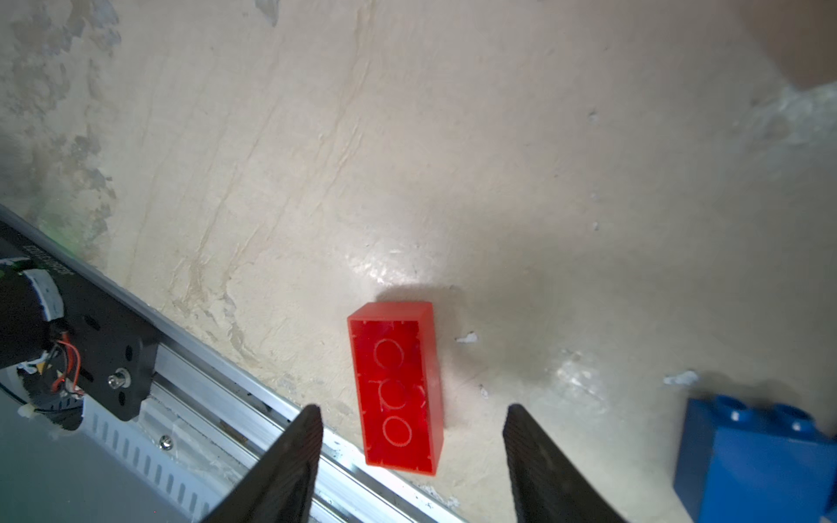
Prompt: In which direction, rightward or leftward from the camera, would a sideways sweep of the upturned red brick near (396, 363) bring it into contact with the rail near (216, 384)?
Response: leftward

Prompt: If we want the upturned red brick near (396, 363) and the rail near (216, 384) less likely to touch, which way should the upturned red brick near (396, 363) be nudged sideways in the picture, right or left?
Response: right

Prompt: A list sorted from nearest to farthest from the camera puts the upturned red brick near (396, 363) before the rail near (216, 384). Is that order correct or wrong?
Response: correct

